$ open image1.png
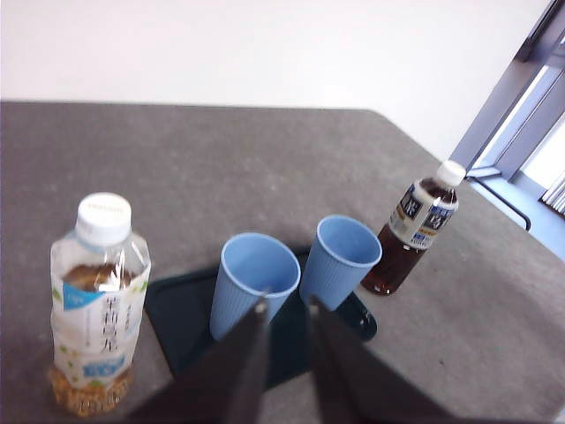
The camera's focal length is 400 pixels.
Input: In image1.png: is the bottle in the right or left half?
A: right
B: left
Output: B
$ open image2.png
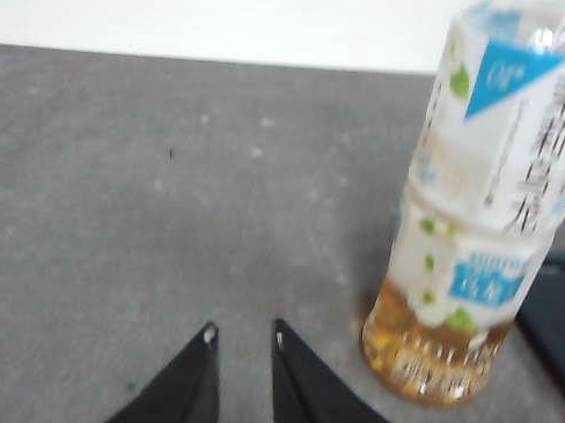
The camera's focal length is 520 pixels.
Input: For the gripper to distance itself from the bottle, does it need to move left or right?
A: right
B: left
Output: B
